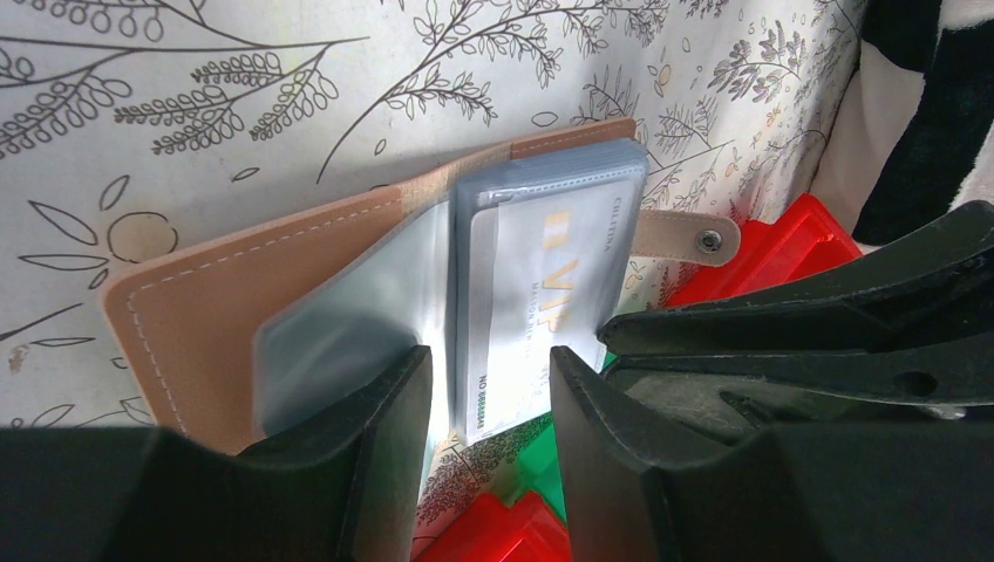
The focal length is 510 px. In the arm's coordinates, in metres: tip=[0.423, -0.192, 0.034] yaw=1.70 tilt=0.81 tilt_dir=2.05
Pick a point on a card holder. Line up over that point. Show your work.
Card holder: at (191, 301)
Going straight down, the gripper lands at: (485, 344)
Error right in the image ≈ -0.066 m
Error up in the image ≈ 0.049 m
Image right, in the arm's axes = (cos(yaw), sin(yaw)) = (cos(1.70), sin(1.70)) = (-0.129, 0.992)
Image up, in the arm's axes = (-sin(yaw), cos(yaw)) = (-0.992, -0.129)
Move = error right × image right + error up × image up = -0.066 × (-0.129, 0.992) + 0.049 × (-0.992, -0.129) = (-0.040, -0.072) m
New position = tip + move = (0.423, -0.192) + (-0.040, -0.072) = (0.383, -0.264) m
Distance to move = √((-0.040)² + (-0.072)²) = 0.082 m
Lined up before moving (within 0.02 m)? 0.082 ≥ 0.02, so no
